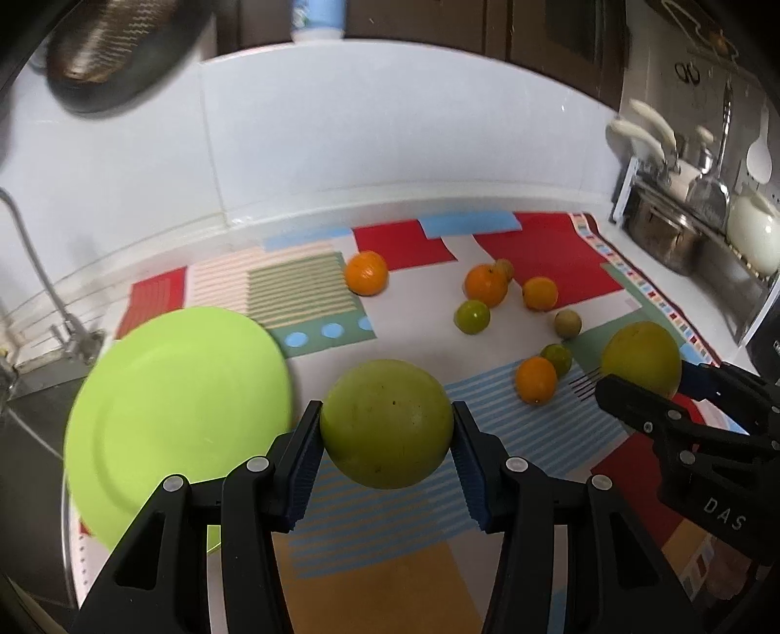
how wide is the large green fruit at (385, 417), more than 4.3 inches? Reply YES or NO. NO
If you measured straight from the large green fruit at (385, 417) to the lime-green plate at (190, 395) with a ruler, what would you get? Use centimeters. The distance is about 18.4 centimeters.
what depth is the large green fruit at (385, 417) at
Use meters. Around 0.086 meters.
